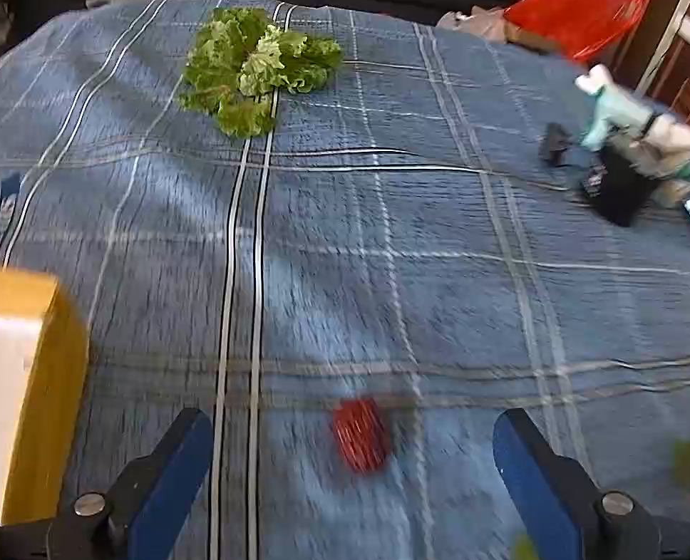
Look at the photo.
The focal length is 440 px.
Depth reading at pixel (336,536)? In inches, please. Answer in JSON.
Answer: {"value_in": 5.8}
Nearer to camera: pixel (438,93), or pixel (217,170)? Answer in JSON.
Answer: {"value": "pixel (217,170)"}
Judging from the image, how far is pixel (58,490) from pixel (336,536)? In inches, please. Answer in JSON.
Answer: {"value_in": 4.5}
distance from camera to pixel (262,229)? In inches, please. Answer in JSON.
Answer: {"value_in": 9.1}
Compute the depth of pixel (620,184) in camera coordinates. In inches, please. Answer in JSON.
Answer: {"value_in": 10.7}
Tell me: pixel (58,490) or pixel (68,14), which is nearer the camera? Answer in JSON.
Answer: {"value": "pixel (58,490)"}
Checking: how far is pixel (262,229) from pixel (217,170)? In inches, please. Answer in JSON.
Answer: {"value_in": 2.4}
